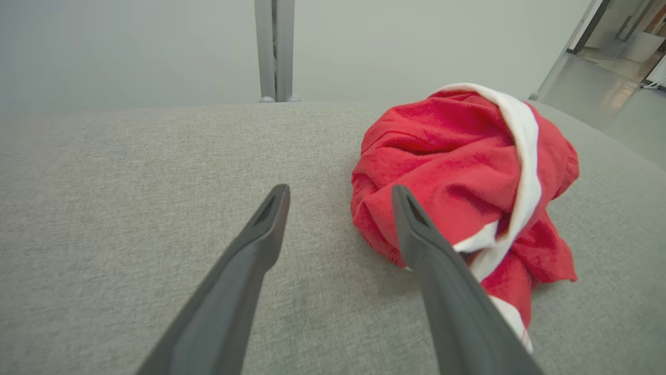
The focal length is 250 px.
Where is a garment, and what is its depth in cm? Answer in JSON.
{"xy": [516, 152], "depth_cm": 13.4}
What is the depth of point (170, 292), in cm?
13.5
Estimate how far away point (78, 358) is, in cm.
10.8
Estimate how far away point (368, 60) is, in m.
0.630
